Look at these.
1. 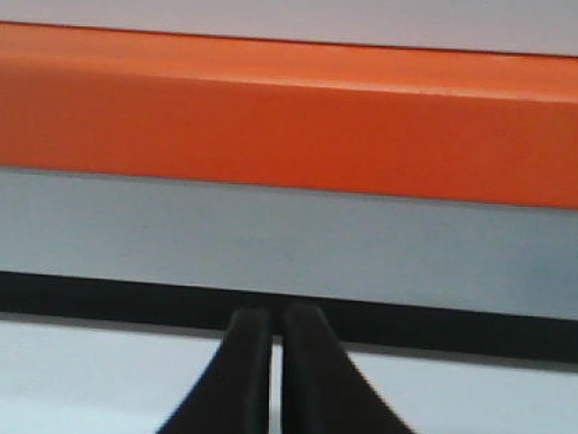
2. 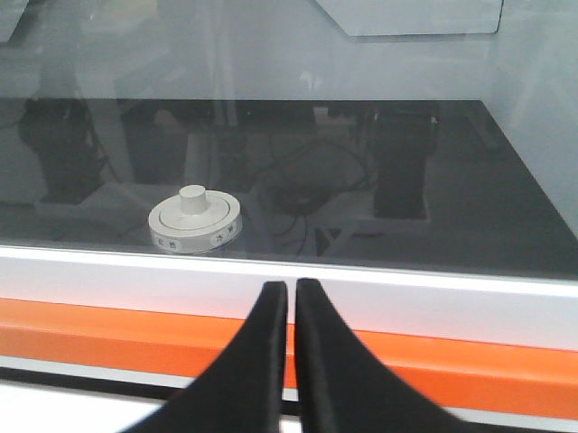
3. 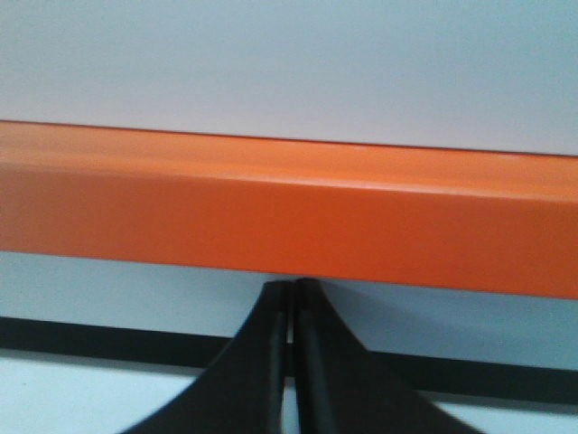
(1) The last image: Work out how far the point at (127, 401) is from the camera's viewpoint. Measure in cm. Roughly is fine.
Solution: About 13 cm.
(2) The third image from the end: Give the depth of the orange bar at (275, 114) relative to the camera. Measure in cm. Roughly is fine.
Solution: About 15 cm.
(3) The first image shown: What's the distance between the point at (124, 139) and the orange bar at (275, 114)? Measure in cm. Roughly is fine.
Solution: About 4 cm.
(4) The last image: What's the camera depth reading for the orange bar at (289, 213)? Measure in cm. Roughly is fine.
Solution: About 9 cm.
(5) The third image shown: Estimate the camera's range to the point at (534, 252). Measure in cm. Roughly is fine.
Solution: About 8 cm.
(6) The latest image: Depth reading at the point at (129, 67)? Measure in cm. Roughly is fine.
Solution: About 10 cm.
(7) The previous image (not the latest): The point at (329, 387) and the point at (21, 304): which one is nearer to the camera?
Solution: The point at (329, 387).
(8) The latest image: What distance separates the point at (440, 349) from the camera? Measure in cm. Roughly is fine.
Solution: About 13 cm.
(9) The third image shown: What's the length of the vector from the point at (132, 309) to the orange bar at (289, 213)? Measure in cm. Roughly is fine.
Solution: About 7 cm.
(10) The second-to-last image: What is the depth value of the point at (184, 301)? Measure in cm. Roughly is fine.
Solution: About 28 cm.
